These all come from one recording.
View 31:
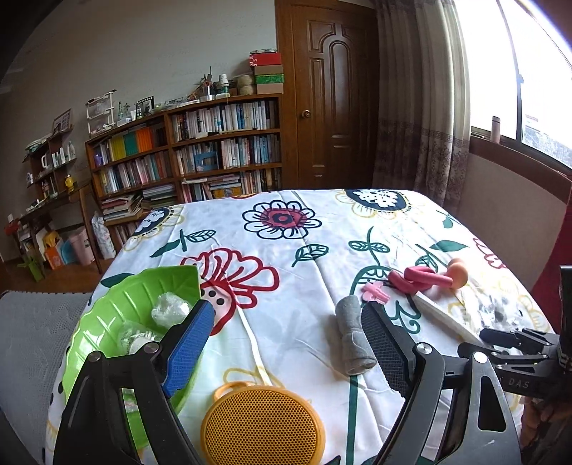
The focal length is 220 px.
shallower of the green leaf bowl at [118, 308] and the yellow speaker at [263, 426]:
the yellow speaker
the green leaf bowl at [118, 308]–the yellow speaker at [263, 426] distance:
242mm
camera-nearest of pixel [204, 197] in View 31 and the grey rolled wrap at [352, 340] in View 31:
the grey rolled wrap at [352, 340] in View 31
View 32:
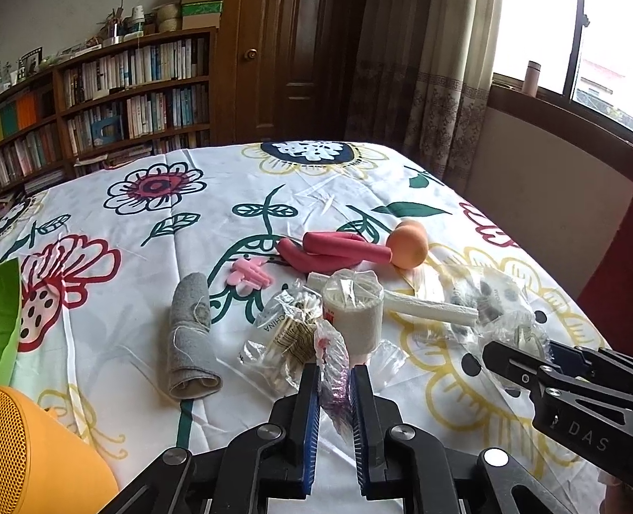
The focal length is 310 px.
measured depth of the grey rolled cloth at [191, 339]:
168mm
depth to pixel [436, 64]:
1115mm
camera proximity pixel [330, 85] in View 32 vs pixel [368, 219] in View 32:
pixel [368, 219] in View 32
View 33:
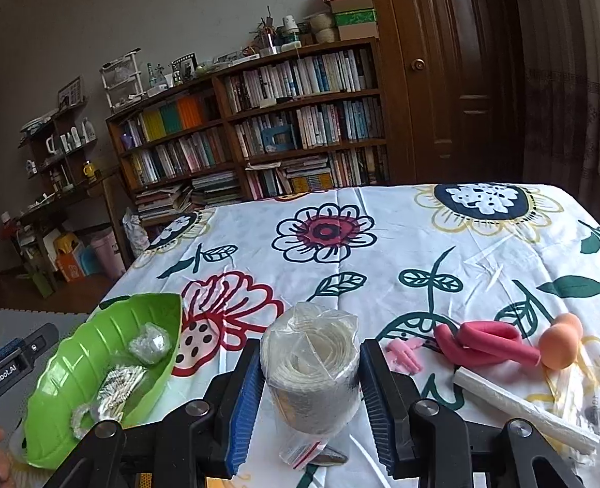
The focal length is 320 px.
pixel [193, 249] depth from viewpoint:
498mm
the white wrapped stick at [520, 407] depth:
166mm
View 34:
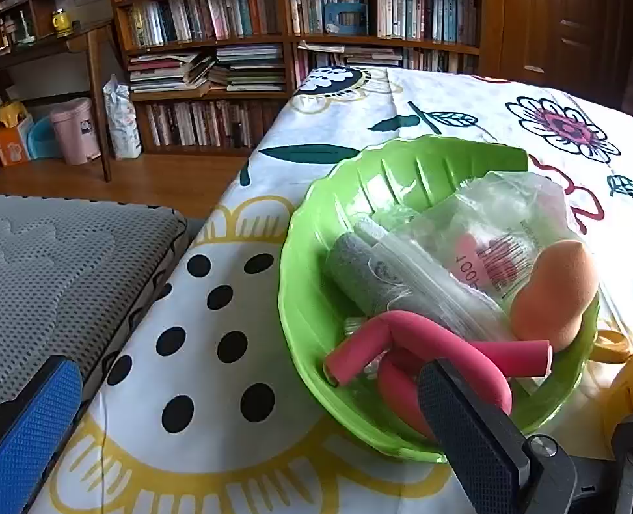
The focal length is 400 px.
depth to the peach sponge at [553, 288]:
152mm
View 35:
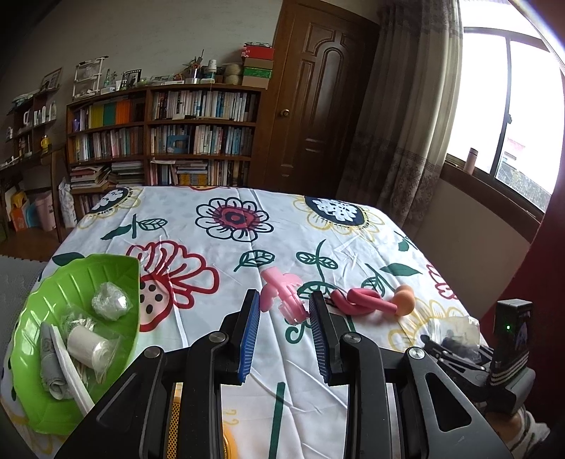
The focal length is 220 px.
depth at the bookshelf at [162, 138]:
1263mm
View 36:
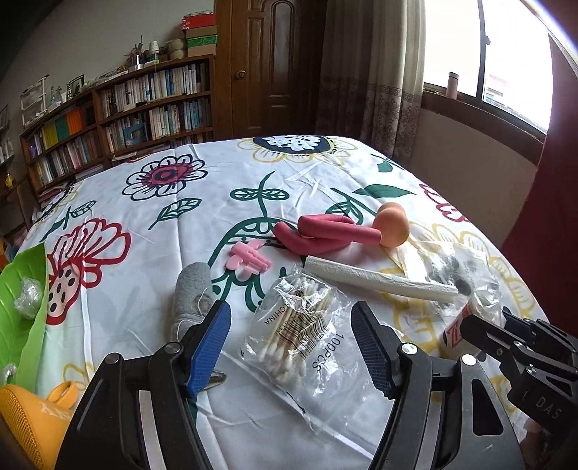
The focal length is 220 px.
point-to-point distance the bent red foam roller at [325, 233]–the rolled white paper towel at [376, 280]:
58mm
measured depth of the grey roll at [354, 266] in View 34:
206mm
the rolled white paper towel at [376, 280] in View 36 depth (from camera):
163mm
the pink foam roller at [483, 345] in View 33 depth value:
213mm
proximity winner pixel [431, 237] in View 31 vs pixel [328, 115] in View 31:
pixel [431, 237] in View 31
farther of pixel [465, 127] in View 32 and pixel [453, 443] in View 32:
pixel [465, 127] in View 32
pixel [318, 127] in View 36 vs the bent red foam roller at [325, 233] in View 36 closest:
the bent red foam roller at [325, 233] in View 36
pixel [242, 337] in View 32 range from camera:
198mm
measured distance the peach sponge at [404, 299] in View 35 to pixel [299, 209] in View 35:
296mm
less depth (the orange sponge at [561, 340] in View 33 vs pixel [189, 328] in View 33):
the orange sponge at [561, 340] in View 33
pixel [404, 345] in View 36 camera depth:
74mm
